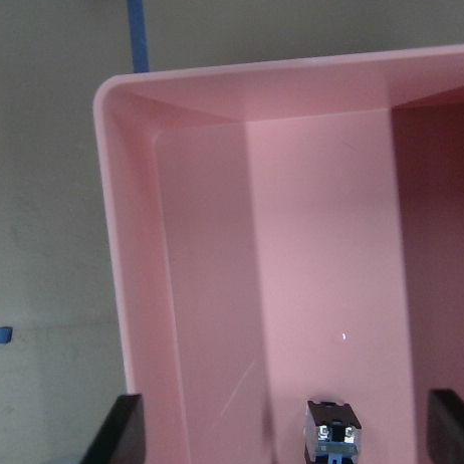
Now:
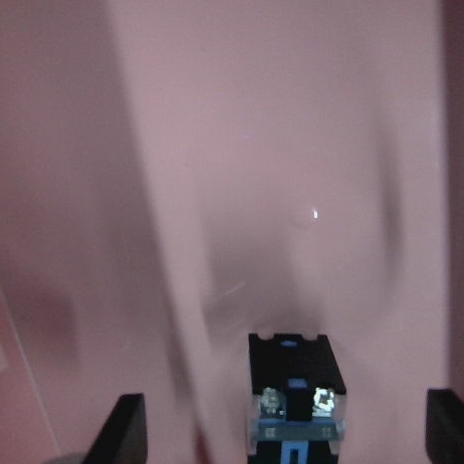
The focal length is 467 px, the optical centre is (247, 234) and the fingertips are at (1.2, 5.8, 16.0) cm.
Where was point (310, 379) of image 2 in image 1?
[343, 420]
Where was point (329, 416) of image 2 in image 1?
[353, 442]
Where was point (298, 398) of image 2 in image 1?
[337, 429]
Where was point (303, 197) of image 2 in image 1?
[338, 327]
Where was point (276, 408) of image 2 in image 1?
[326, 435]
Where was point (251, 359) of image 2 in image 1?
[311, 412]
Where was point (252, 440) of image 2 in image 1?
[313, 453]
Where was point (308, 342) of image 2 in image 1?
[340, 406]
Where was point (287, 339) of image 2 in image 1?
[328, 405]
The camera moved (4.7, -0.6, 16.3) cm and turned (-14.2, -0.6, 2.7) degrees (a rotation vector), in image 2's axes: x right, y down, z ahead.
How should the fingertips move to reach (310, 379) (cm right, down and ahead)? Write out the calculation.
In image 1: (343, 420)
Lens distortion: small
Corrected for the turn = (343, 420) rotated by (14.2, 0.6, -2.7) degrees = (348, 291)
Shift in y = 291 - 379 = -88 px
Pixels from centre = 291 - 234 = 57 px
Depth = (focal length × move down - pixels from centre × move ahead) / shift = (467 × (-0.6) - 57 × 16.3) / (-88) = (-280.2 - 929.1) / (-88) = -1209.3 / (-88) = 13.7 cm
Right of the camera = (x - centre x) × depth / focal length = (310 - 247) × 13.7 / 467 = 1.8 cm
Down from the camera = (y - centre y) × depth / focal length = (379 - 234) × 13.7 / 467 = 4.3 cm
From the fingertips = (right, down, depth) - fingertips = (1.8, 4.3, 13.7) - (1.2, 5.8, 16.0) = (0.6, -1.5, -2.3) cm
Between the fingers? maybe
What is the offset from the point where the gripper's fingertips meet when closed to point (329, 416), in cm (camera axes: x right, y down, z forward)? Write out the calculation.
In image 1: (353, 442)
Lens distortion: small
Corrected for the turn = (353, 442) rotated by (14.2, 0.6, -2.7) degrees = (357, 310)
Shift in y = 310 - 416 = -106 px
Pixels from centre = 310 - 234 = 76 px
Depth = (focal length × move down - pixels from centre × move ahead) / shift = (467 × (-0.6) - 76 × 16.3) / (-106) = (-280.2 - 1238.8) / (-106) = -1519 / (-106) = 14.3 cm
Right of the camera = (x - centre x) × depth / focal length = (329 - 247) × 14.3 / 467 = 2.5 cm
Down from the camera = (y - centre y) × depth / focal length = (416 - 234) × 14.3 / 467 = 5.6 cm
From the fingertips = (right, down, depth) - fingertips = (2.5, 5.6, 14.3) - (1.2, 5.8, 16.0) = (1.3, -0.2, -1.7) cm
Between the fingers? yes
